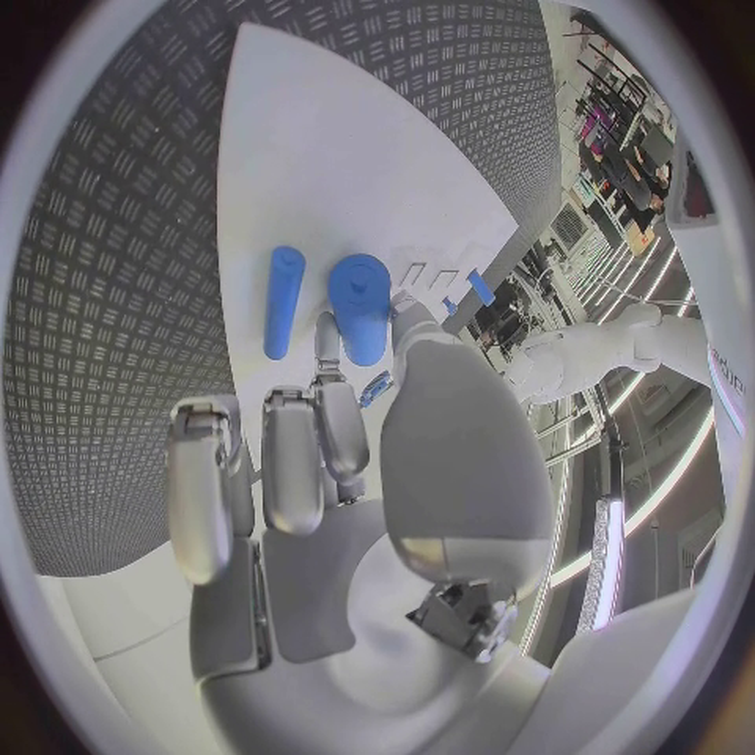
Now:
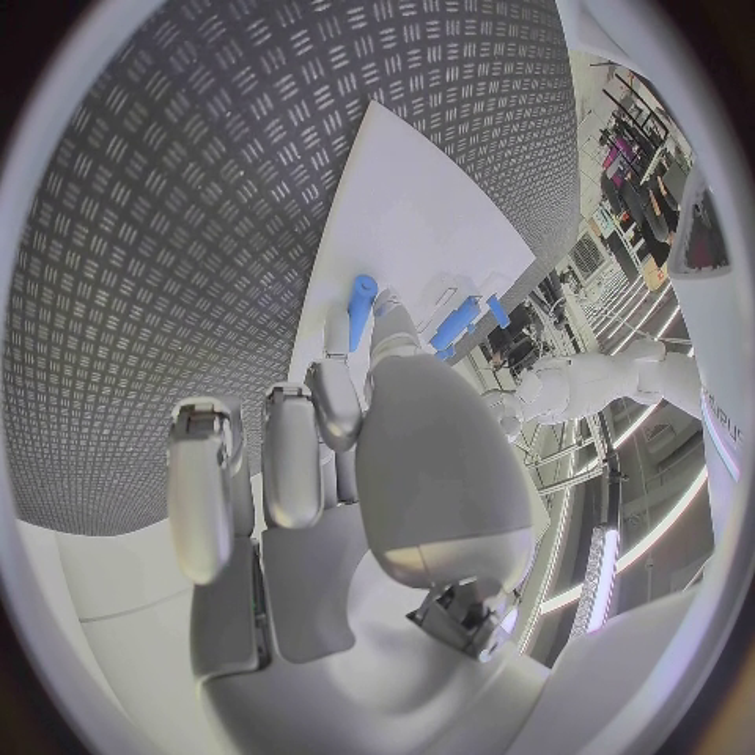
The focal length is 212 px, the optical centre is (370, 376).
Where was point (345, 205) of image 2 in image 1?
[236, 172]
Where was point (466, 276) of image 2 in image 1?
[438, 248]
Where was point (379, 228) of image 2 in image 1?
[297, 195]
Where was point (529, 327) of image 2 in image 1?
[516, 303]
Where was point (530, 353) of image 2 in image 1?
[519, 328]
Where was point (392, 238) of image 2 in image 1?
[320, 205]
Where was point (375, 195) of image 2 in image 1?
[277, 150]
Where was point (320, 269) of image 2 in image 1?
[228, 264]
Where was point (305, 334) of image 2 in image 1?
[238, 345]
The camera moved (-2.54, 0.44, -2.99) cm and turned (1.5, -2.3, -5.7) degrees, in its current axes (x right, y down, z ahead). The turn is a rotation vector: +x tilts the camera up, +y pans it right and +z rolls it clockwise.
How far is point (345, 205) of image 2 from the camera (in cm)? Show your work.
Match in image 1: (236, 172)
Lens distortion: too large to triangulate
Estimated depth ≈ 8.2 cm
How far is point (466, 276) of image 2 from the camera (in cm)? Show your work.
Match in image 1: (438, 248)
Lens distortion: too large to triangulate
Estimated depth ≈ 19.6 cm
